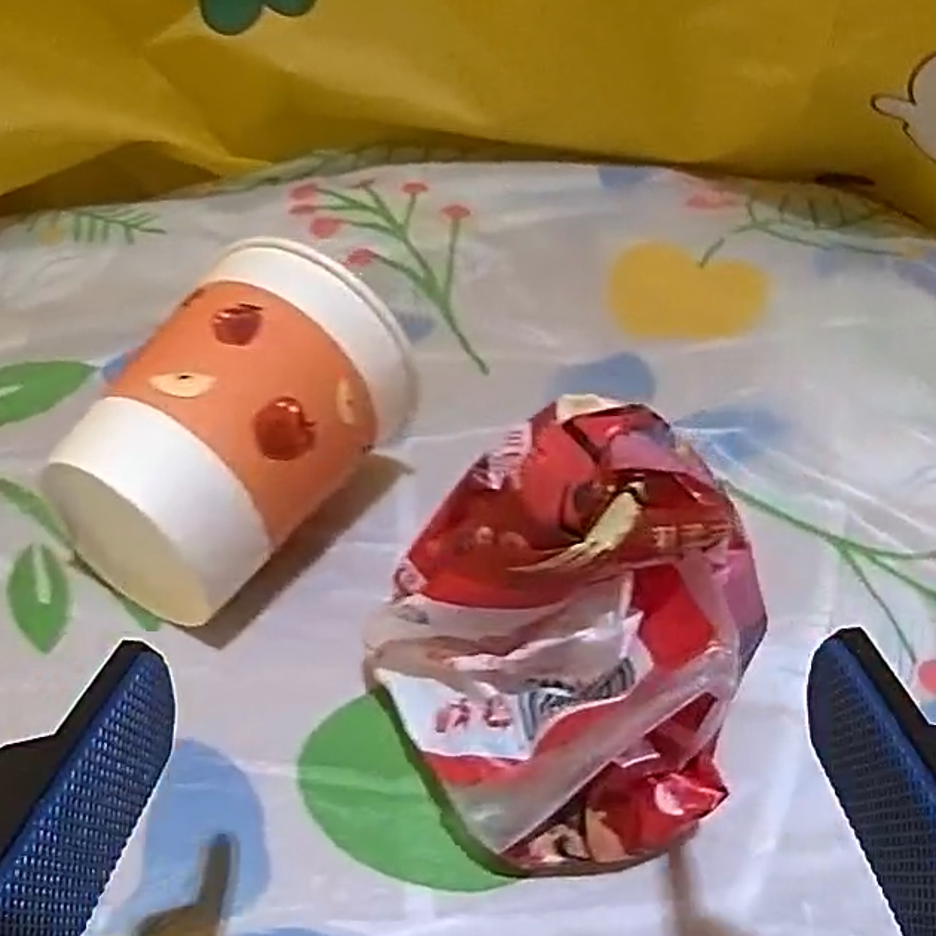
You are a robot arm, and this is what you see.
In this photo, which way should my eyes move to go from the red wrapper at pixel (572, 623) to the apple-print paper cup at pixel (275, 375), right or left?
left
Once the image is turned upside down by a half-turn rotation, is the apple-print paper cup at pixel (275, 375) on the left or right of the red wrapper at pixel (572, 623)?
right
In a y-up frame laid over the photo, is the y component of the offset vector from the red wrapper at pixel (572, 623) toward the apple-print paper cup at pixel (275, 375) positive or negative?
positive
